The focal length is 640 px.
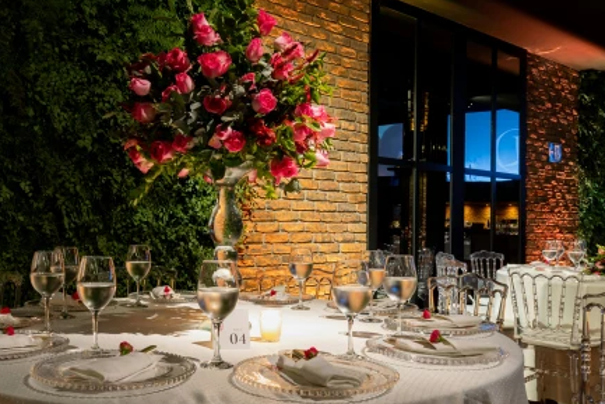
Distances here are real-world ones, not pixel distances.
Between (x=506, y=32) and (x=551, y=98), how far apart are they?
1690 mm

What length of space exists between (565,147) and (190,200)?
6.21m

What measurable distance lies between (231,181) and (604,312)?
133cm

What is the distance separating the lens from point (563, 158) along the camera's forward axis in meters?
8.66

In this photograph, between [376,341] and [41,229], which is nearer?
[376,341]

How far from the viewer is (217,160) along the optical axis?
6.76 feet

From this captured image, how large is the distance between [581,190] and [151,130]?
7989 millimetres

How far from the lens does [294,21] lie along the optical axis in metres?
4.96

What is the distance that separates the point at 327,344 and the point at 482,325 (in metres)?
0.46

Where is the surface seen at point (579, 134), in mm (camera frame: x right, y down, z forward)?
(3618, -875, 9005)

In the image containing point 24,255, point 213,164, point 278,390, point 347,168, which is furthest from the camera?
point 347,168

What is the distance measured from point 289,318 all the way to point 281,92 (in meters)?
0.74

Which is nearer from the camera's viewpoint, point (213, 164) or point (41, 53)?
point (213, 164)

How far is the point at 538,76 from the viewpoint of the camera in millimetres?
8254

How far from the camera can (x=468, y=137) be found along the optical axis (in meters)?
7.08

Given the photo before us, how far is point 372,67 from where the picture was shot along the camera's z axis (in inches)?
222

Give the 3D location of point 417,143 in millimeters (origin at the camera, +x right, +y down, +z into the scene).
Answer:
(1067, -552, 6284)

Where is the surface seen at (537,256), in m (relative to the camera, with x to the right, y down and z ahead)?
(2.78, 0.66, 8.04)

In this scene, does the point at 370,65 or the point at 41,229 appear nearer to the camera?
the point at 41,229

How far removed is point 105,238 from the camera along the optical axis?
354 cm

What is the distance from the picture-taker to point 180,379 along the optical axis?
1.23 metres

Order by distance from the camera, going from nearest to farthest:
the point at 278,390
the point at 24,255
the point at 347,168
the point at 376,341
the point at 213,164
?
the point at 278,390 < the point at 376,341 < the point at 213,164 < the point at 24,255 < the point at 347,168

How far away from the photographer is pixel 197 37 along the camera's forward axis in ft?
7.04
